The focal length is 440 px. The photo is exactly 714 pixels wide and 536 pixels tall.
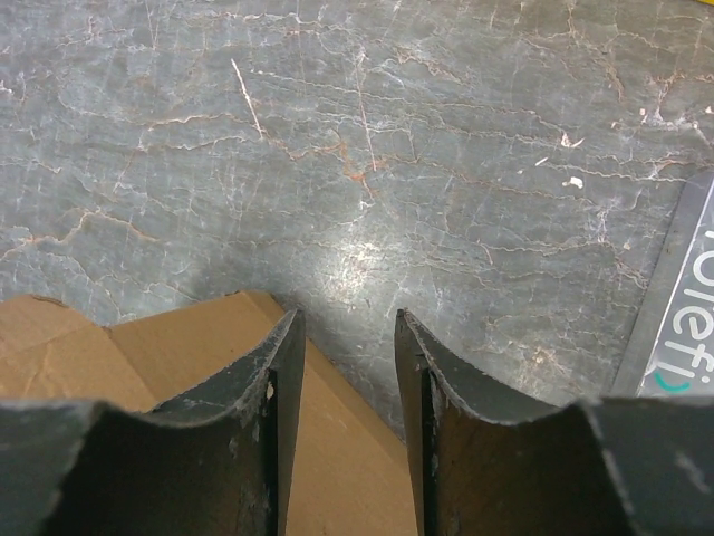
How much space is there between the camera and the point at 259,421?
0.251 ft

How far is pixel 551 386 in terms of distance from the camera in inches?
10.07

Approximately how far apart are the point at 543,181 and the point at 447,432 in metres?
0.227

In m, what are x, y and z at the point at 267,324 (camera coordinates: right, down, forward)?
(-0.053, 0.034, 0.264)

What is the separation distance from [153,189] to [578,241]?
0.308m

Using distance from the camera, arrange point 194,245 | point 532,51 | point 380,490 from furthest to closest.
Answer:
point 194,245, point 532,51, point 380,490

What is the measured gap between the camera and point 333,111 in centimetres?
30.0

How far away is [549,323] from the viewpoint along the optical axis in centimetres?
25.7

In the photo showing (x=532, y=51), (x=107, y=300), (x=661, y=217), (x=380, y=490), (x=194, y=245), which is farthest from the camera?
(x=107, y=300)

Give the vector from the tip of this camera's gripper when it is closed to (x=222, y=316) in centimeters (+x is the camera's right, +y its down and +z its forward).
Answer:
(-7.1, 0.8, 9.3)

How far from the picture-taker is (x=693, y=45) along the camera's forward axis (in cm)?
23.8

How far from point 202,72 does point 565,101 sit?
25.9 centimetres

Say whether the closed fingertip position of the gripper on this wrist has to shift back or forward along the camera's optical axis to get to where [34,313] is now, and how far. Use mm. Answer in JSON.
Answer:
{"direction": "forward", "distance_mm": 28}

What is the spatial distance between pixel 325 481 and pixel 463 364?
4.79 inches

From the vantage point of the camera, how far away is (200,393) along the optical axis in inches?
3.24

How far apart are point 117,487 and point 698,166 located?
29.8cm

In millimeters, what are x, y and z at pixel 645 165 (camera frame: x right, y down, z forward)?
(164, -58, 244)

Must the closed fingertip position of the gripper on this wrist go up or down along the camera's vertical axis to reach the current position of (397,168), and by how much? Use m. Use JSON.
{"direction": "up", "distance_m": 0.084}

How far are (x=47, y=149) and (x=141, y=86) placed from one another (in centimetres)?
11.0

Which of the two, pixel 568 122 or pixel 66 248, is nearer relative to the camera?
pixel 568 122

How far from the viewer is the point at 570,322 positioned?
0.254 metres

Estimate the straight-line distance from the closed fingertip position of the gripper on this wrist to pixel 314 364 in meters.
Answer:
0.133

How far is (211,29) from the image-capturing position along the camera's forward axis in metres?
0.331

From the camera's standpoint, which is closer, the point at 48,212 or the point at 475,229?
the point at 475,229

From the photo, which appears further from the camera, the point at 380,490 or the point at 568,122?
the point at 568,122

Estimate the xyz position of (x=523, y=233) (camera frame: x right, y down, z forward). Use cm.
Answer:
(10.2, -2.1, 26.2)

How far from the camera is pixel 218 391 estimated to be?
83 millimetres
